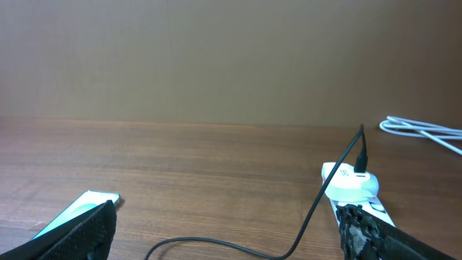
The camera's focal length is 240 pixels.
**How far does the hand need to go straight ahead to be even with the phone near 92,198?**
Roughly 8.6 inches.

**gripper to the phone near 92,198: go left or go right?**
I'm going with left.

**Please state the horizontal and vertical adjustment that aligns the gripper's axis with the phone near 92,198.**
Shift 8.7 inches to the left and 7.3 inches down.

